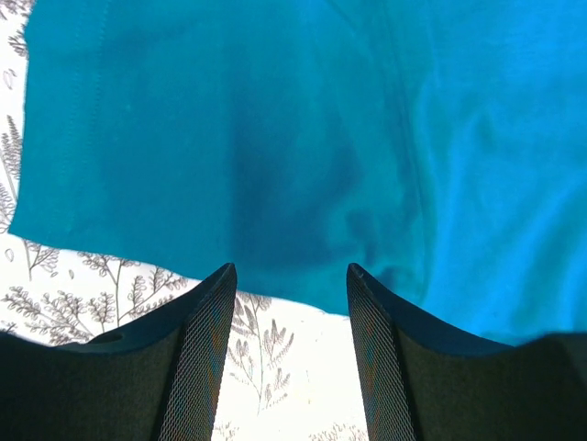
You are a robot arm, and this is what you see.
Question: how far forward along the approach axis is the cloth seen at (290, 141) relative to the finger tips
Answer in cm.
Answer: Estimated 3.8cm.

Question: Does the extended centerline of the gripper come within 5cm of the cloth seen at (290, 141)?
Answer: yes

